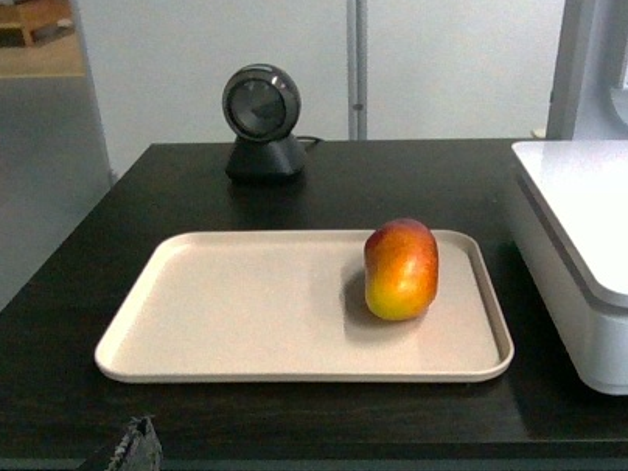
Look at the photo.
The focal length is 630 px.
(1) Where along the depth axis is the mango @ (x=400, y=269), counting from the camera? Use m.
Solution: About 0.468 m.
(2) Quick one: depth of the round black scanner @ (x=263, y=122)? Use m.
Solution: It's roughly 0.758 m from the lens.
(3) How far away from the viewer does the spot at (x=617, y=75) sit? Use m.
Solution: Looks like 0.612 m.
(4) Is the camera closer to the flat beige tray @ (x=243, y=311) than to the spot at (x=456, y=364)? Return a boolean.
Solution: false
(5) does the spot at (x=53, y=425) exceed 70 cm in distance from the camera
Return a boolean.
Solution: false
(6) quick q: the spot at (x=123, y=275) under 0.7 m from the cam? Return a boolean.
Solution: true
